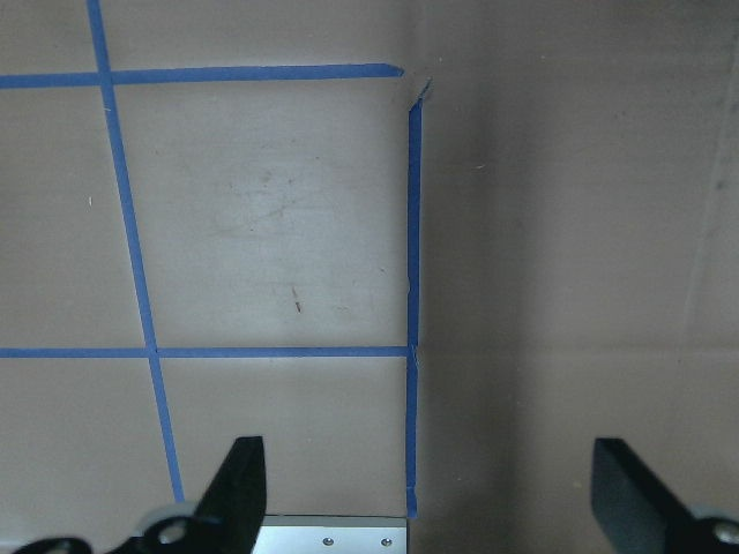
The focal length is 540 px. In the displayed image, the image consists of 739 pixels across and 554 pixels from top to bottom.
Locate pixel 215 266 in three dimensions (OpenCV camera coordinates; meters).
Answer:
(-0.141, -0.009, 0.465)

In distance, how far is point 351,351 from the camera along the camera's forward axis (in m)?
0.49

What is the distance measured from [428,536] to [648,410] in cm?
25.5

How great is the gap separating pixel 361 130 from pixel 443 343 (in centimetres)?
19.9

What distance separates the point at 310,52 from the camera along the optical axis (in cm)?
40.5

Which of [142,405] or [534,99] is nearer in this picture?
[534,99]

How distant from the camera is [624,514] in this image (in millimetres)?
112

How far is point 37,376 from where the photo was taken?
50.8cm

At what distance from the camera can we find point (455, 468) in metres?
0.53

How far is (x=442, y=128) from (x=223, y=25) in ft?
0.59

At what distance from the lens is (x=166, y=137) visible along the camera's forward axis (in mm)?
429

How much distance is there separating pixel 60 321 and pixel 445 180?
14.36 inches

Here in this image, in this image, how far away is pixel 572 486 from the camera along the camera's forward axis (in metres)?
0.54

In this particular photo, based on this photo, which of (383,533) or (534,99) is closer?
(534,99)

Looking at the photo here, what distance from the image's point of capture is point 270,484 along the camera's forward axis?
0.54 metres

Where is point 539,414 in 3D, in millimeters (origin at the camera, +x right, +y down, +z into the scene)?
(152, 131, 510)

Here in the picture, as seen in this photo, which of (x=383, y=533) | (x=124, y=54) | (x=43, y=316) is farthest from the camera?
(x=383, y=533)

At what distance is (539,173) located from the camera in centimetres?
43.2

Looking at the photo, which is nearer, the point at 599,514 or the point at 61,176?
the point at 599,514

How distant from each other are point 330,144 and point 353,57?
0.07m

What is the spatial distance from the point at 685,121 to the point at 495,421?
30.3 centimetres

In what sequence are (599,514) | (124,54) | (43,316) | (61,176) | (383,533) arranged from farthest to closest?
(383,533) > (43,316) > (61,176) > (124,54) > (599,514)

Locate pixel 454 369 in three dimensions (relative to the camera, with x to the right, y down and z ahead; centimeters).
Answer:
(6.9, 8.6, 49.5)
